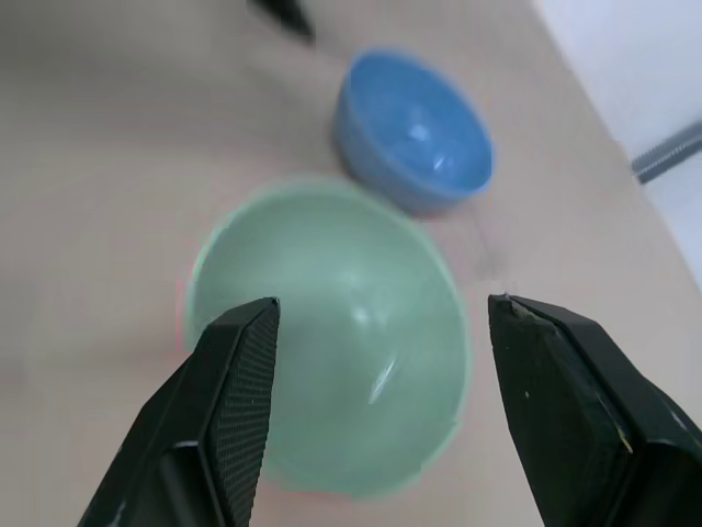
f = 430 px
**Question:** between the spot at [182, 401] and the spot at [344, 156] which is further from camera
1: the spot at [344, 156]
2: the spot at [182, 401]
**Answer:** 1

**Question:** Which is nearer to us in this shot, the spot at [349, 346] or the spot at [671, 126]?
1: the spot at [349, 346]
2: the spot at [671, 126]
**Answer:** 1

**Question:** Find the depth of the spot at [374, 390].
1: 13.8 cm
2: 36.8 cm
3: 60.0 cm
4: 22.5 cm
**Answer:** 4

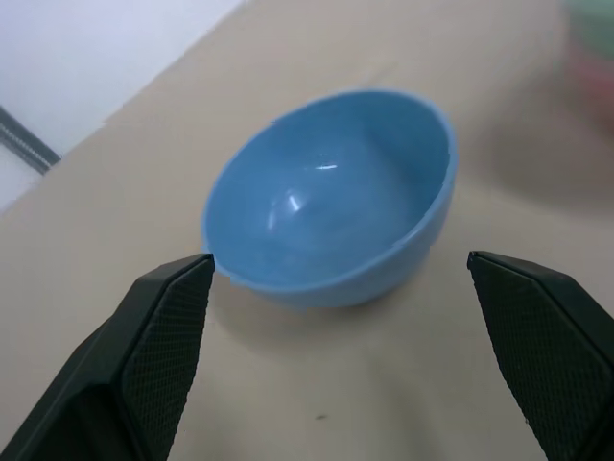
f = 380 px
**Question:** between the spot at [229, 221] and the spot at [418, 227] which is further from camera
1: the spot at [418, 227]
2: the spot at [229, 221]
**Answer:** 2

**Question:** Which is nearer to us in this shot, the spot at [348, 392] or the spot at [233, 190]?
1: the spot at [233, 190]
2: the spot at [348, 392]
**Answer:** 2

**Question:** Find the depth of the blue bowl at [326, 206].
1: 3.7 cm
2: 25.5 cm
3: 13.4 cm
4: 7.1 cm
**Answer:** 2

